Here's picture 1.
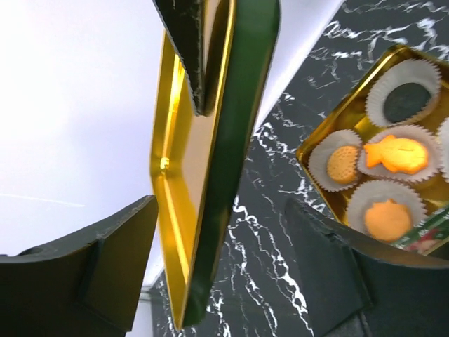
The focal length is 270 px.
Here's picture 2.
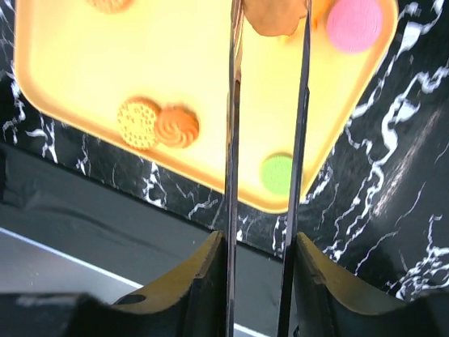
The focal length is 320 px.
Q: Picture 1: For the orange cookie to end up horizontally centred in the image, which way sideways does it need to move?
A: Left
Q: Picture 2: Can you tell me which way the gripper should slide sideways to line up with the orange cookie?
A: Left
